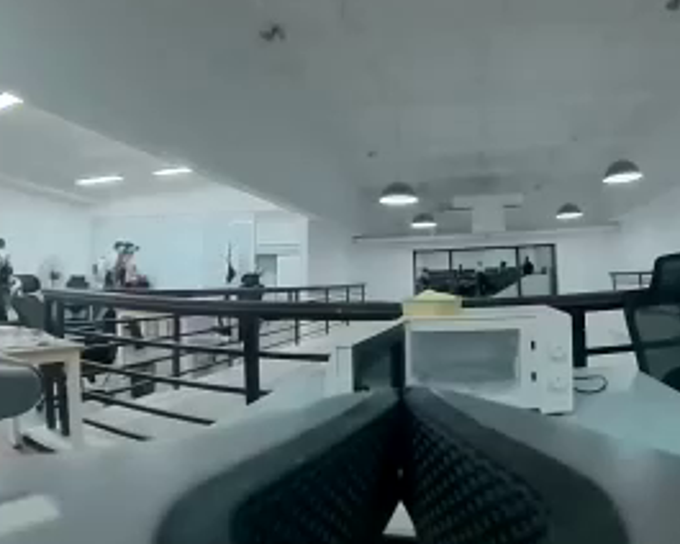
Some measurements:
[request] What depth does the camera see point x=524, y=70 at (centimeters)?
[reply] Depth: 355.1cm.
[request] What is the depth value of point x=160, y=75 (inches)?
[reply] The camera is 123.5in from point x=160, y=75.
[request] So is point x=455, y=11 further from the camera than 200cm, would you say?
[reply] yes
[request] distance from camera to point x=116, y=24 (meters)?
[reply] About 2.563m from the camera.
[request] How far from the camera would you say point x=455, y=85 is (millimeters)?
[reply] About 3985mm from the camera.
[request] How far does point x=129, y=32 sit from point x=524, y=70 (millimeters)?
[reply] Just about 3904mm.
